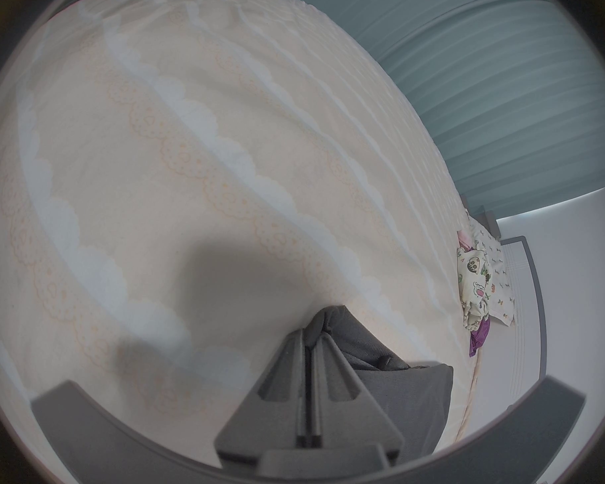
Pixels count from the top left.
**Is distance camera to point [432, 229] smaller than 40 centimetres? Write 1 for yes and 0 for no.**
1

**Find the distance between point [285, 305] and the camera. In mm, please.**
75 millimetres

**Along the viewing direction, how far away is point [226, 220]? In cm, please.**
7 centimetres

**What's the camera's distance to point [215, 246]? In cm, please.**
6 centimetres

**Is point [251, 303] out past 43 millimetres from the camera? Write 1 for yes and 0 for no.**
1

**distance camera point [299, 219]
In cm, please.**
9 centimetres

